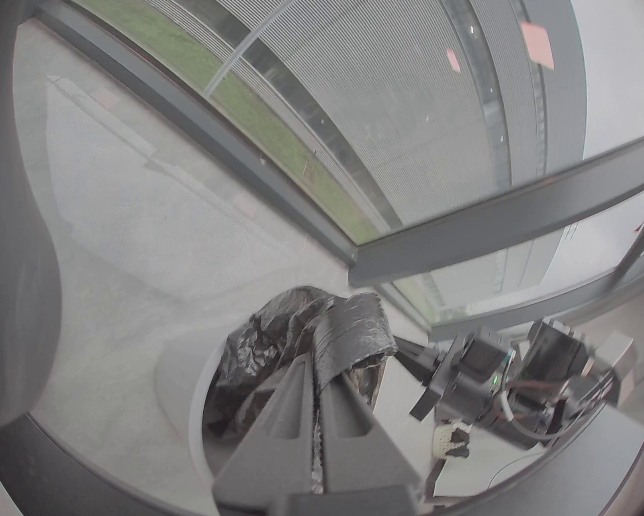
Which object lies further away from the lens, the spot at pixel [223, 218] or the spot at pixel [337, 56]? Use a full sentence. Comparing the spot at pixel [223, 218] with the spot at pixel [337, 56], the object at greater depth is the spot at pixel [223, 218].
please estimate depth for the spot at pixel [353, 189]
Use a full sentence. In this image, the depth of the spot at pixel [353, 189] is roughly 60.5 centimeters.
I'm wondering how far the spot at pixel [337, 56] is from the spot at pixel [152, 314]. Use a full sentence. distance from the spot at pixel [152, 314] to the spot at pixel [337, 56] is roughly 57.6 centimeters
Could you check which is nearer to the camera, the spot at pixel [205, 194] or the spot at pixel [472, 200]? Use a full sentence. In the depth comparison of the spot at pixel [205, 194] and the spot at pixel [472, 200], the closer one is the spot at pixel [205, 194].
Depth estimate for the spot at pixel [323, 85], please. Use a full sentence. In camera coordinates, the spot at pixel [323, 85] has a depth of 35.4 centimeters.
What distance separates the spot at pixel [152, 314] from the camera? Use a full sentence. The distance from the camera to the spot at pixel [152, 314] is 27.2 centimeters.
